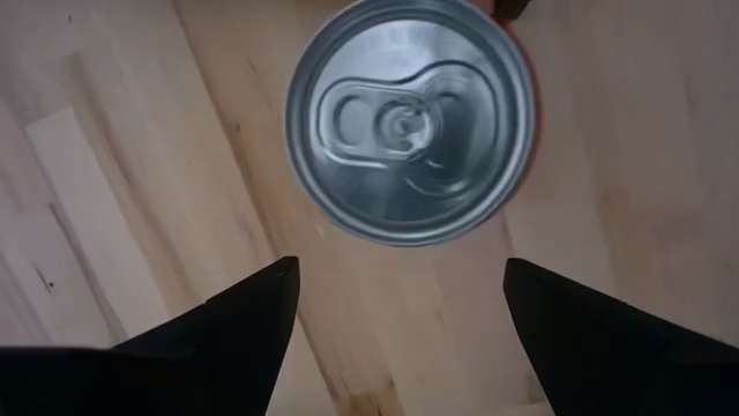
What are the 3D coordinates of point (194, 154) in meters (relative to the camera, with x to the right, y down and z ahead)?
(-0.105, -0.034, 0.221)

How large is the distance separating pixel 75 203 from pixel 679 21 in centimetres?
35.1

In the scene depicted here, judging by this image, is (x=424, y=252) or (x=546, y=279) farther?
(x=424, y=252)

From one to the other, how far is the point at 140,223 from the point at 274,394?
0.141m

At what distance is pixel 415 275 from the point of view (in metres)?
0.210

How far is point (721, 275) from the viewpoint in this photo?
0.599 feet

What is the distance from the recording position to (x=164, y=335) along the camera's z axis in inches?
2.41

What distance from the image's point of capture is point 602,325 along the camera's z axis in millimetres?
69

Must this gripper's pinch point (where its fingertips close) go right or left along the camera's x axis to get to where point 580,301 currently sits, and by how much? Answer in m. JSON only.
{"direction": "right", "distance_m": 0.033}

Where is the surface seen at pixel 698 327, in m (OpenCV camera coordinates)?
(0.167, 0.059, 0.189)

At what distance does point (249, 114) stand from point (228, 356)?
0.559 ft

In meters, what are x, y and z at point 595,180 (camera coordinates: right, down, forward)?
(0.110, -0.015, 0.183)

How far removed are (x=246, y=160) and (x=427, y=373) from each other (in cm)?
16.4

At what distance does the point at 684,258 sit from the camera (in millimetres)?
184

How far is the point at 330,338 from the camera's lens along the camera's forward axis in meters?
0.227

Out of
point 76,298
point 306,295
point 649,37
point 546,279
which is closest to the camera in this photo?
point 546,279

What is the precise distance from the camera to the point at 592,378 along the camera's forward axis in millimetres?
72

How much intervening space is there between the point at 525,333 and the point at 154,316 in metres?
0.248

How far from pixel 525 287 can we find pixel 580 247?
11.9 cm

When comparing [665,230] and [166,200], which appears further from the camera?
[166,200]

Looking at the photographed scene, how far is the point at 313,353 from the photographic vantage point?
9.11 inches

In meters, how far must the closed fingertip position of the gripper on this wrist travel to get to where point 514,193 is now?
0.107

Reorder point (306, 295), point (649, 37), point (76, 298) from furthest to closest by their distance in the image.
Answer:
point (76, 298)
point (306, 295)
point (649, 37)

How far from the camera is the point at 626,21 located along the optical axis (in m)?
0.167

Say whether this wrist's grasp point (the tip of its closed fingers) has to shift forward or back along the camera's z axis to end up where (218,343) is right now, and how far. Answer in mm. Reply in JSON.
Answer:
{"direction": "back", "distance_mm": 49}

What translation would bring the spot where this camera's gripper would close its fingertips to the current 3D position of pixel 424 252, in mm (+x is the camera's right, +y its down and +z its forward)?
(19, 4, 96)

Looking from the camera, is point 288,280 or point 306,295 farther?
point 306,295
